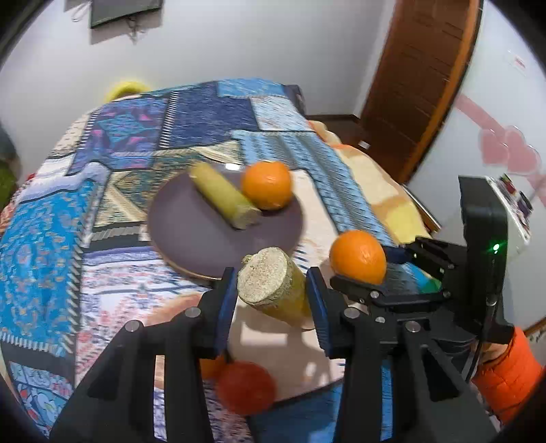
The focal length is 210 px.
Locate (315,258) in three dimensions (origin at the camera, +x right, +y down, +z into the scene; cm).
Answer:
(5.0, 4.6, 24.5)

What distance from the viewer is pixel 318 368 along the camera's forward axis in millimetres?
157

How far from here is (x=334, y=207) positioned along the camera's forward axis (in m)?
0.302

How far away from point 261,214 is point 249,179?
0.048 meters

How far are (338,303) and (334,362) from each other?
13.1cm

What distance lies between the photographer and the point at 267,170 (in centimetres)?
24.9

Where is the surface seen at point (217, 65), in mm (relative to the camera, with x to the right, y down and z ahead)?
(-343, -954, 1004)

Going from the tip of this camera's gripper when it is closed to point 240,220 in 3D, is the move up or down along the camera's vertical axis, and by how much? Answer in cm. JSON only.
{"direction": "up", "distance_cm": 3.3}

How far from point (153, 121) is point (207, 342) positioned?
480mm

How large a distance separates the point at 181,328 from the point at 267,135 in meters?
0.408

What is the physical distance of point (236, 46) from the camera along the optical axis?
956 mm

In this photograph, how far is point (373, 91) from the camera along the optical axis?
166.2cm

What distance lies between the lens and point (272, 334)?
179 mm

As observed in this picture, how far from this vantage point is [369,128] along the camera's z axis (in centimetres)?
190.9

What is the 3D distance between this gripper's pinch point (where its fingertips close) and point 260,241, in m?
0.114

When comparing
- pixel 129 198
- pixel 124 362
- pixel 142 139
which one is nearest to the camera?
pixel 124 362

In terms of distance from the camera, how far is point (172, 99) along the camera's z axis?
43.6cm

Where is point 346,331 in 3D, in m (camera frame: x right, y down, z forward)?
(0.028, 0.043, 0.069)

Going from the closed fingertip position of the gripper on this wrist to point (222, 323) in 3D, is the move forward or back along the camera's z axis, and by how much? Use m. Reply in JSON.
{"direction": "back", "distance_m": 0.053}

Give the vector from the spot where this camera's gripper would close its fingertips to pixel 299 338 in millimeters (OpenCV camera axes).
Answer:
(25, 80, 47)

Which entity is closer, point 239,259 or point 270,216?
point 239,259

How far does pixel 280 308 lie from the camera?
0.353 ft

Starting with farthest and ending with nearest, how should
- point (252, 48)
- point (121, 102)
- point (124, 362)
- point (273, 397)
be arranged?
1. point (252, 48)
2. point (121, 102)
3. point (273, 397)
4. point (124, 362)

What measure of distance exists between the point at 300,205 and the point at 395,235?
0.531 feet

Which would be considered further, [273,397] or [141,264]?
[141,264]

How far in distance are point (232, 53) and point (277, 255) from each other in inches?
54.68

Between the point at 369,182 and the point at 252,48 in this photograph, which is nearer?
the point at 369,182
